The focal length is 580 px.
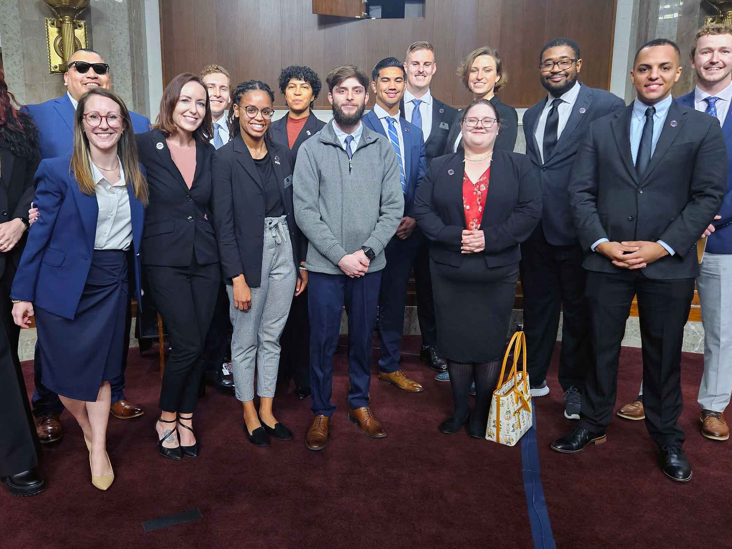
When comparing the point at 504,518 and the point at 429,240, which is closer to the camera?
the point at 504,518

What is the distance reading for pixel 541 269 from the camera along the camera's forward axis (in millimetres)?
3096

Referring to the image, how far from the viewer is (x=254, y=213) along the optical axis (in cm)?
248

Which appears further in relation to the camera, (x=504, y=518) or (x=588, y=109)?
(x=588, y=109)

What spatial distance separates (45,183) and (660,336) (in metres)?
2.45

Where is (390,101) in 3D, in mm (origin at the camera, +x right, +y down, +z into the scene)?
(131, -955, 3218)

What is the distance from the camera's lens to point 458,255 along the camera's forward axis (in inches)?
105

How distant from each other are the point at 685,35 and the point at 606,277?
4.27 m

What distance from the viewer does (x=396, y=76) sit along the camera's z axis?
318cm

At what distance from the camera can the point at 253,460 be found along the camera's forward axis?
2.51m

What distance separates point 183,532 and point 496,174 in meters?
1.91

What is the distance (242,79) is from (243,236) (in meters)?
4.38

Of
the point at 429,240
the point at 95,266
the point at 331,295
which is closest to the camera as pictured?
the point at 95,266

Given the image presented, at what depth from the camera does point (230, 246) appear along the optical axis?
244cm

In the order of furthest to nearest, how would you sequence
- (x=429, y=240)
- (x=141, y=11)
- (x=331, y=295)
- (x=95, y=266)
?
(x=141, y=11)
(x=429, y=240)
(x=331, y=295)
(x=95, y=266)

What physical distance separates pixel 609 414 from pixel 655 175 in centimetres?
105

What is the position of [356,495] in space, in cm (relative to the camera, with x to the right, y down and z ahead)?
(-4, 85, 226)

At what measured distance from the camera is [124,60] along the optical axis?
552cm

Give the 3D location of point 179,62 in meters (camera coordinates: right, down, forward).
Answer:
(-1.98, -2.25, 6.08)

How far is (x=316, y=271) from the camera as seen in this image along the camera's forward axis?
2.61 m

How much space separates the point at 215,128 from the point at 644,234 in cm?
245

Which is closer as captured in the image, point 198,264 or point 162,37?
point 198,264

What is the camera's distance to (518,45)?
6320 mm
